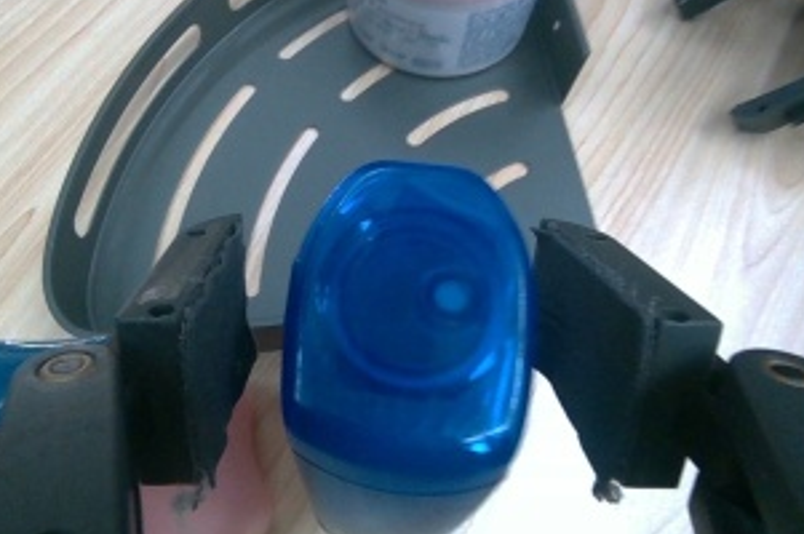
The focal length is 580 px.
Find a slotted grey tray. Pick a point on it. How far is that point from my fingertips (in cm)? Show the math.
Where the fingertips would meet: at (386, 282), depth ≈ 11.4 cm
Slotted grey tray: at (255, 105), depth ≈ 28.2 cm
Ahead = object depth - fingertip depth = 28.2 - 11.4 = 16.8 cm
Right of the fingertips ≈ -4.9 cm
Down from the fingertips ≈ -7.5 cm
Distance = sqrt(ahead^2 + right^2 + down^2) = sqrt(16.8^2 + (-4.9)^2 + (-7.5)^2) = 19.0 cm
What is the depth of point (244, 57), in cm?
29.2
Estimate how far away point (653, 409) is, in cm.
7.4
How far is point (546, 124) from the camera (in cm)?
27.4
